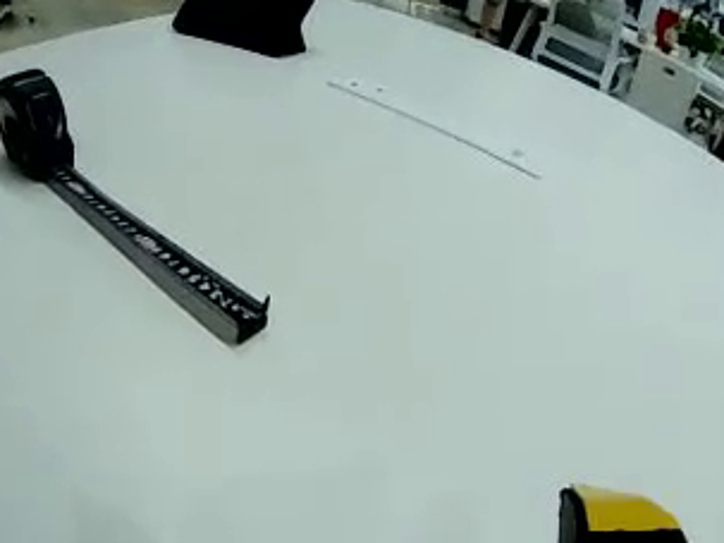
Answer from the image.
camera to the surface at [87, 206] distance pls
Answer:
Roughly 33.6 centimeters from the viewpoint.
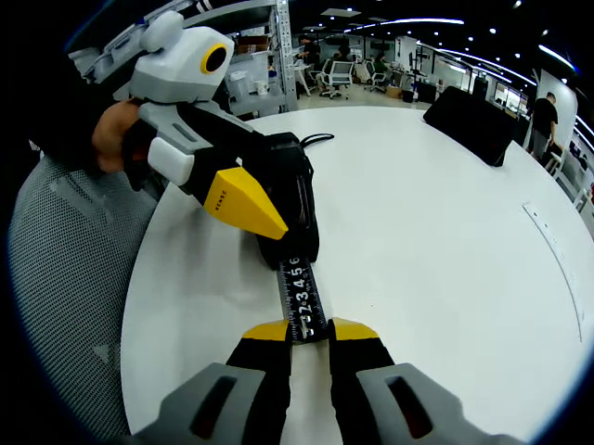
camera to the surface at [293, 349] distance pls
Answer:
Roughly 11.2 centimeters from the viewpoint.
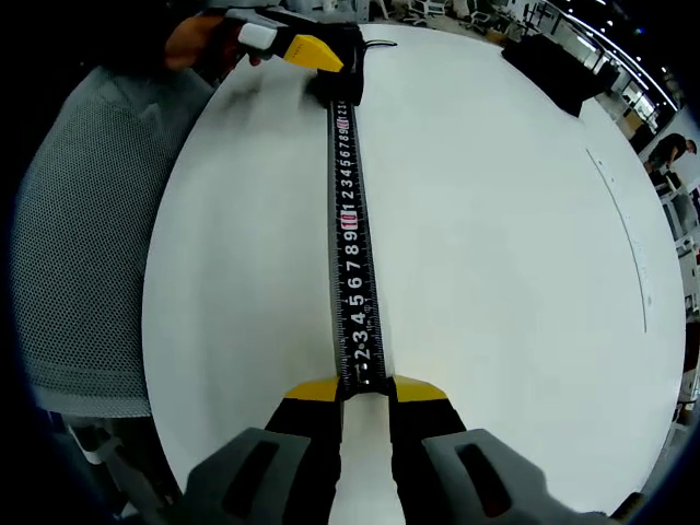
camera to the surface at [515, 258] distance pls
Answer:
Roughly 14.6 centimeters from the viewpoint.
